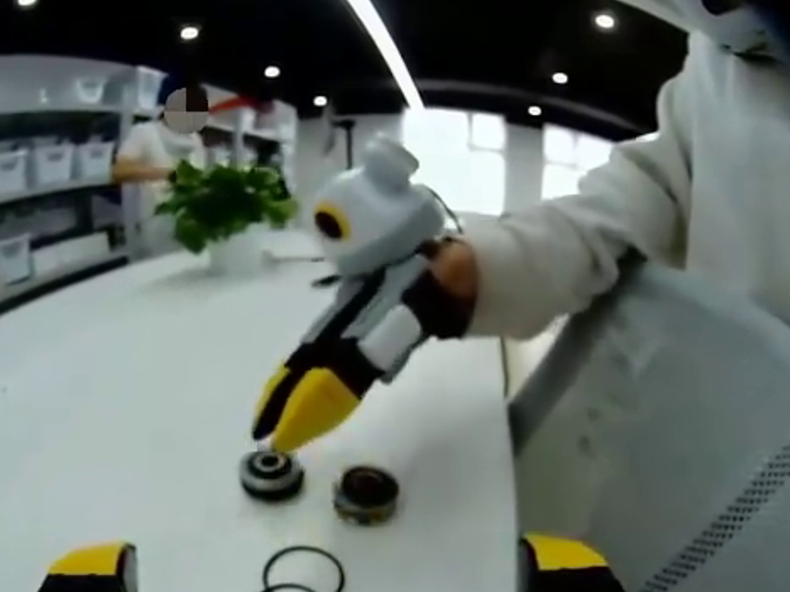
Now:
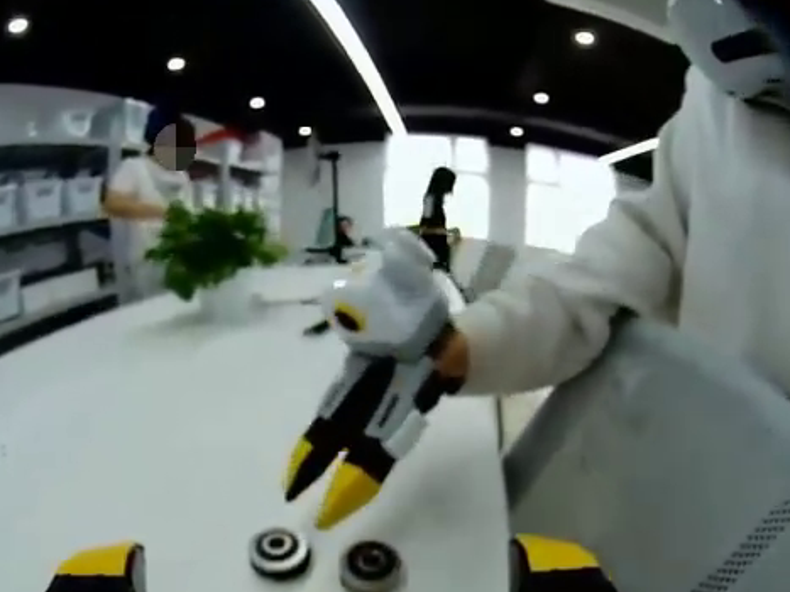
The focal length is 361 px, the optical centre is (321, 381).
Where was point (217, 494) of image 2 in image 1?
[213, 422]
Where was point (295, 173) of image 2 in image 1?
[309, 142]
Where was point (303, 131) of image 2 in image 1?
[318, 101]
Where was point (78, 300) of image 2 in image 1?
[88, 262]
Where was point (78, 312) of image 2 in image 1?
[87, 272]
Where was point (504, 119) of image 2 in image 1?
[523, 97]
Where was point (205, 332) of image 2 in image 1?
[214, 285]
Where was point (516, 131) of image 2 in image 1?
[535, 110]
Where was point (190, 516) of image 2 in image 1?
[184, 442]
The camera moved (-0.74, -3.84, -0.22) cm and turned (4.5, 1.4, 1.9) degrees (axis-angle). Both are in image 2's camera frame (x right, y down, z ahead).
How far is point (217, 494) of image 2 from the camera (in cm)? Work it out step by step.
Match in image 1: (213, 422)
Lens distortion: too large to triangulate
Estimated depth ≈ 30.4 cm
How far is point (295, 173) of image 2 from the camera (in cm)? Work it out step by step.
Match in image 1: (309, 142)
Lens distortion: too large to triangulate
Estimated depth ≈ 469.8 cm
